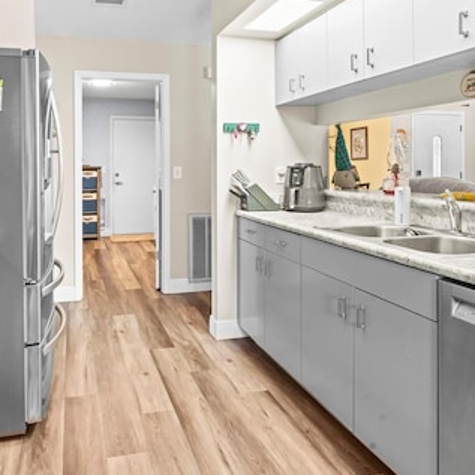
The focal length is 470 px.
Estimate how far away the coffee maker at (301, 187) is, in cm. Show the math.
Endpoints: (304, 163), (304, 212)
Physical size ≈ 33.7 cm
Apparent size = 212 − 163 = 49 px
Depth = focal length × physical size / apparent size = 470 × 33.7 / 49 = 323.2 cm
